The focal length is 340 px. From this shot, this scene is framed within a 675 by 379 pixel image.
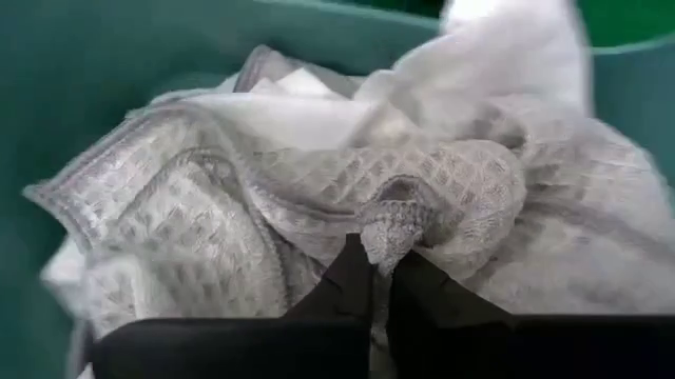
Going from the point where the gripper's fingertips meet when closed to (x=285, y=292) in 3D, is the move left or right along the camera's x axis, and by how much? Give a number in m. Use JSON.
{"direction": "left", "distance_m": 0.026}

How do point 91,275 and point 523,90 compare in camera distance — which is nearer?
point 91,275

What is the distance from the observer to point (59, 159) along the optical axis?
129mm

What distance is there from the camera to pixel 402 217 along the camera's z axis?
0.094 m

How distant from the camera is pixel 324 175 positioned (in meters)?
0.109

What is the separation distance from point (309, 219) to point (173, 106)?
68 millimetres

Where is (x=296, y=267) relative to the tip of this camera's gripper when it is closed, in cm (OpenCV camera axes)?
(-2.4, 0.4, -0.4)

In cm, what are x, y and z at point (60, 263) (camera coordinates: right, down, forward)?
(-10.2, 2.6, 12.3)

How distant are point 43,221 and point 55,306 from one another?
1.29 inches

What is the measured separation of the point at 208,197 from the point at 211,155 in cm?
1.7

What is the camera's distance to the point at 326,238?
0.335 ft

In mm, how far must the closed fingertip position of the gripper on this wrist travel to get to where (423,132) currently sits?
47

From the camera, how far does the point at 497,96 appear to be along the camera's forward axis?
0.420 feet

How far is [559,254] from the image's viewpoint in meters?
0.102

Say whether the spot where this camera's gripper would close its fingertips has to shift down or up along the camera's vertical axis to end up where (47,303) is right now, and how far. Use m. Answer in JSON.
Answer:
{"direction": "down", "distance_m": 0.022}

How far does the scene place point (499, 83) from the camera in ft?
0.416

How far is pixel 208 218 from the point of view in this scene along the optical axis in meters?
0.107

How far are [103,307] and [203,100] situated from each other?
0.251ft

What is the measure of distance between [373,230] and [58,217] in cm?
10.5

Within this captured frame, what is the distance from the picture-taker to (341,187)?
0.107m

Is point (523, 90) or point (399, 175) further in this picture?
point (523, 90)

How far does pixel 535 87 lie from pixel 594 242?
0.199 feet

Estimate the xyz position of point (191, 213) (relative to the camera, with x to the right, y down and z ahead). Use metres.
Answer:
(-0.047, 0.006, 0.107)

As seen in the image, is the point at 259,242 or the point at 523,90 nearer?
the point at 259,242

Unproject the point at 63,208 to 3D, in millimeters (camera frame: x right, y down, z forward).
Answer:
(-93, 5, 113)
